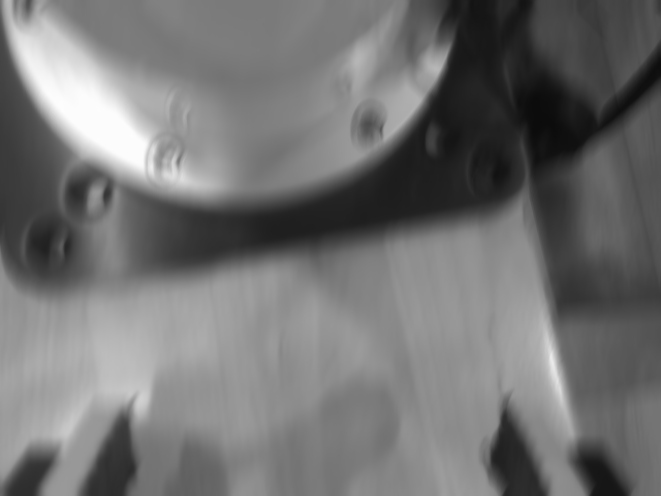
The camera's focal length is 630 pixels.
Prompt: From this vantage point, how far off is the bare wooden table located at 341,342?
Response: around 7.0 inches

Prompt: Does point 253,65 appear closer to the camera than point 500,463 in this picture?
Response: yep

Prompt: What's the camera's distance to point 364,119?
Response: around 5.8 inches

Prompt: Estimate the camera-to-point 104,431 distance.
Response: around 4.5 inches

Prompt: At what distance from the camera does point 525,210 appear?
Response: around 7.2 inches

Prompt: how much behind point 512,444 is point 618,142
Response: around 29.3 inches

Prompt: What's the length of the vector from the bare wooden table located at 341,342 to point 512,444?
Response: around 2.7 inches

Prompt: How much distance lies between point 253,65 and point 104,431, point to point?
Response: around 2.8 inches

